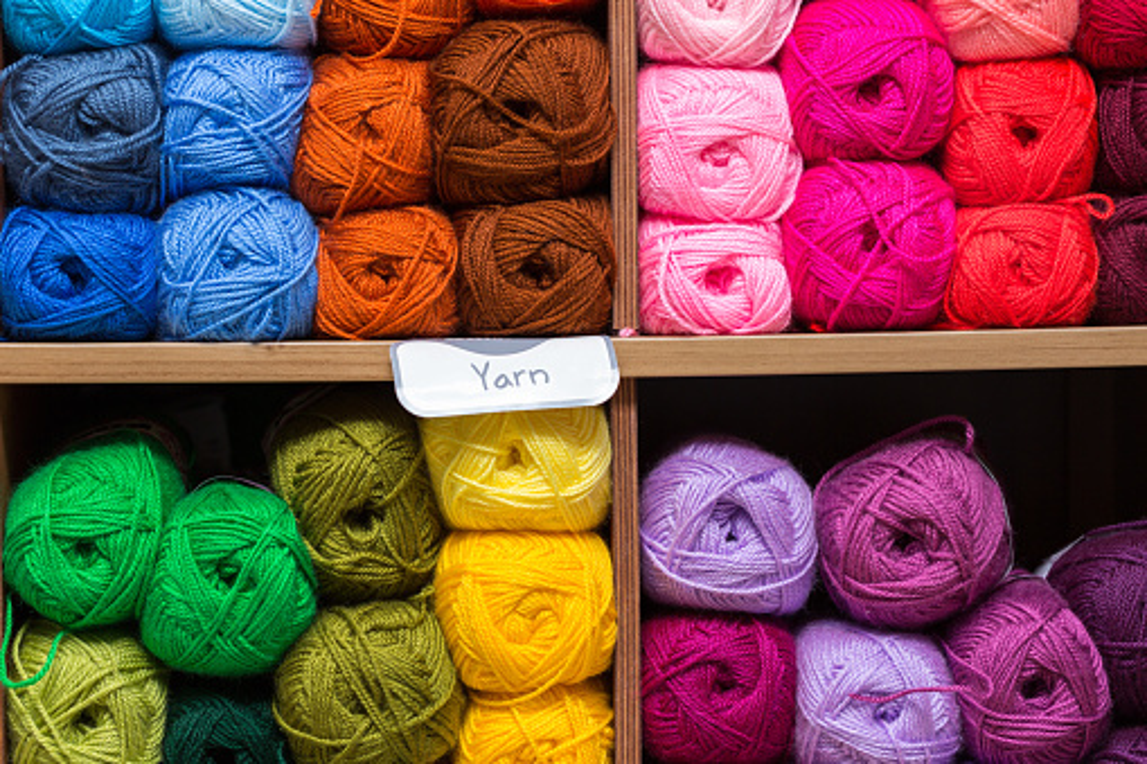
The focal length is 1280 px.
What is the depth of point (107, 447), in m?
0.597
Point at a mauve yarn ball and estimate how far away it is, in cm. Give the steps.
Location: (911, 528)
Edge pixels: (857, 618), (972, 429)
Apparent size = sqrt((972 - 857)^2 + (618 - 429)^2) = 221 px
Real size ≈ 10.5 cm
Distance from the camera = focal length * real size / apparent size = 1280 * 10.5 / 221 = 60.8 cm
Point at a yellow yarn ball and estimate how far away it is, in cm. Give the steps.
Location: (521, 469)
Edge pixels: (427, 463), (609, 469)
Apparent size = sqrt((609 - 427)^2 + (469 - 463)^2) = 182 px
Real size ≈ 8.4 cm
Distance from the camera = focal length * real size / apparent size = 1280 * 8.4 / 182 = 59.1 cm
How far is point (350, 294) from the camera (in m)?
0.592
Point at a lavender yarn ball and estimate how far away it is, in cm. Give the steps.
Location: (726, 530)
Edge pixels: (652, 472), (810, 589)
Apparent size = sqrt((810 - 652)^2 + (589 - 472)^2) = 197 px
Real size ≈ 9.3 cm
Distance from the camera = focal length * real size / apparent size = 1280 * 9.3 / 197 = 60.4 cm
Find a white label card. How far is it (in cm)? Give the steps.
Location: (503, 375)
Edge pixels: (395, 379), (616, 370)
Apparent size = sqrt((616 - 395)^2 + (379 - 370)^2) = 221 px
Real size ≈ 10.0 cm
Distance from the camera = focal length * real size / apparent size = 1280 * 10.0 / 221 = 57.9 cm
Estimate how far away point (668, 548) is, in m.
0.608
